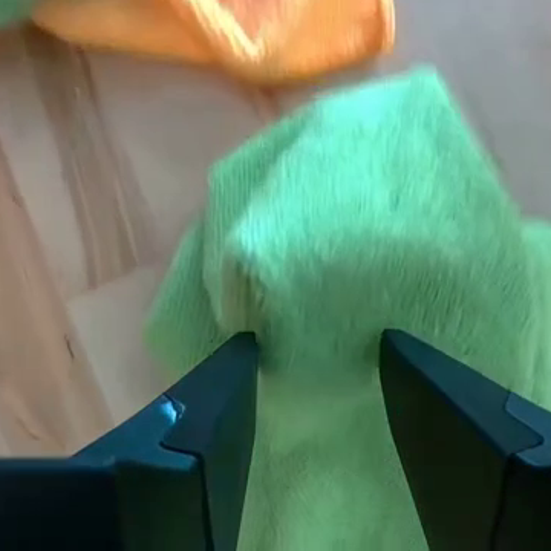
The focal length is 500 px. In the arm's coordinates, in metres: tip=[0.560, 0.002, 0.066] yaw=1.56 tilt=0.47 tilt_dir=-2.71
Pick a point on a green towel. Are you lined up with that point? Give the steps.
Green towel: at (409, 260)
Going straight down, the gripper lands at: (330, 357)
Offset right in the image ≈ 0.017 m
Offset up in the image ≈ 0.021 m
Image right, in the arm's axes = (cos(yaw), sin(yaw)) = (cos(1.56), sin(1.56)) = (0.011, 1.000)
Image up, in the arm's axes = (-sin(yaw), cos(yaw)) = (-1.000, 0.011)
Move = offset right × image right + offset up × image up = 0.017 × (0.011, 1.000) + 0.021 × (-1.000, 0.011) = (-0.021, 0.017) m
New position = tip + move = (0.560, 0.002) + (-0.021, 0.017) = (0.539, 0.019) m
Distance to move = √((-0.021)² + 0.017²) = 0.027 m
Lined up (within 0.02 m)? 0.027 ≥ 0.02, so no
